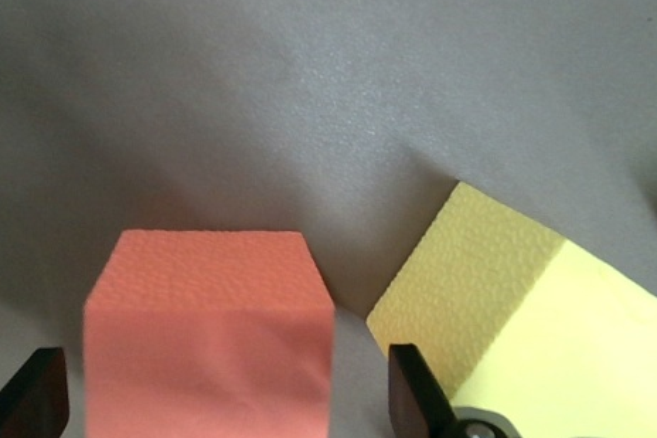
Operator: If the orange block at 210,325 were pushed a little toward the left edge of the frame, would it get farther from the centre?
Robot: Yes
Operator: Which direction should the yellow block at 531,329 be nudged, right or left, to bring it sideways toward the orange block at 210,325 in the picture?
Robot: Left
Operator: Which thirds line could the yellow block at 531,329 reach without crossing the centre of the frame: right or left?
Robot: Right
